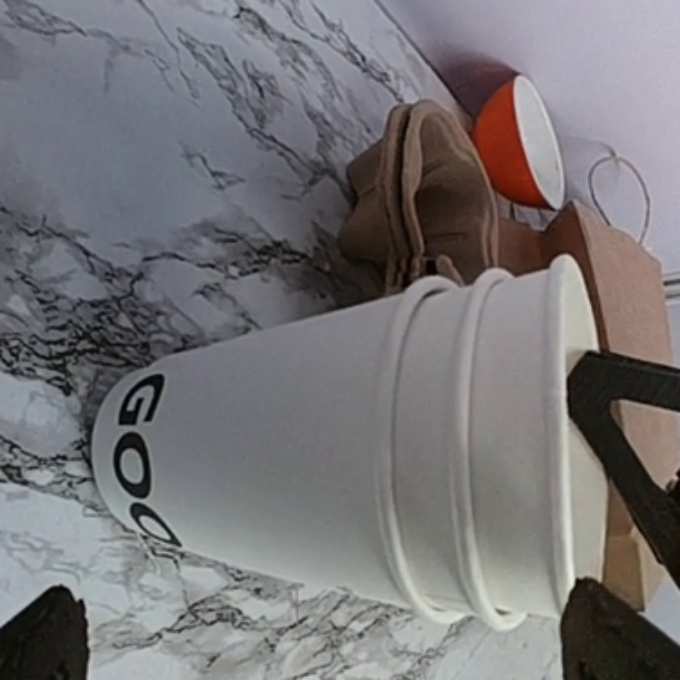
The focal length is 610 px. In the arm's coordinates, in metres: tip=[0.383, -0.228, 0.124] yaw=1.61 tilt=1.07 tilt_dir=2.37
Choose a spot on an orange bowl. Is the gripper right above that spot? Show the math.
Orange bowl: at (516, 140)
Spot straight below the gripper: (19, 533)
Offset right in the image ≈ 0.329 m
Offset up in the image ≈ 0.245 m
Image right, in the arm's axes = (cos(yaw), sin(yaw)) = (cos(1.61), sin(1.61)) = (-0.039, 0.999)
Image up, in the arm's axes = (-sin(yaw), cos(yaw)) = (-0.999, -0.039)
Move = offset right × image right + offset up × image up = 0.329 × (-0.039, 0.999) + 0.245 × (-0.999, -0.039) = (-0.258, 0.319) m
New position = tip + move = (0.383, -0.228) + (-0.258, 0.319) = (0.125, 0.091) m
Distance to move = √((-0.258)² + 0.319²) = 0.410 m
Lined up (within 0.02 m)? 0.410 ≥ 0.02, so no
